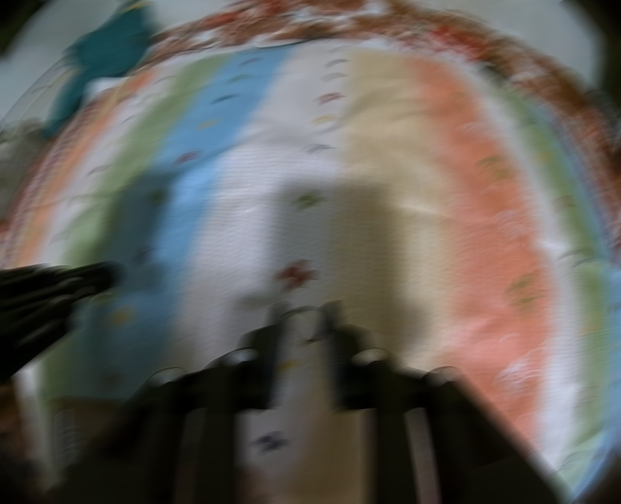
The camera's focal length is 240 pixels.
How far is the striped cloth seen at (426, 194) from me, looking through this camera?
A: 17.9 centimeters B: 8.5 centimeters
A
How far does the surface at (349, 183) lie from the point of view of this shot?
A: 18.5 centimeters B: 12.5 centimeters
A
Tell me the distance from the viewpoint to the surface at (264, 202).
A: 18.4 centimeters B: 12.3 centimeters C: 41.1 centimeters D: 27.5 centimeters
A
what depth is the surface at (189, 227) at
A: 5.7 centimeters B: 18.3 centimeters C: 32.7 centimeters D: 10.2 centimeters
B
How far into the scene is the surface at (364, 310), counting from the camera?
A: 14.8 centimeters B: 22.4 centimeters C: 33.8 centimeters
A
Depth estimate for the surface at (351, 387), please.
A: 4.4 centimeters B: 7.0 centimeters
B
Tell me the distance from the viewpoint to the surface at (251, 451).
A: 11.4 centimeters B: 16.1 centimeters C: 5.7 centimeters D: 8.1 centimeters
A
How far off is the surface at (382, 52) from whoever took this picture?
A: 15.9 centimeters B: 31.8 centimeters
B
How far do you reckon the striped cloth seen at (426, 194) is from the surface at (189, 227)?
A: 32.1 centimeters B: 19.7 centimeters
B
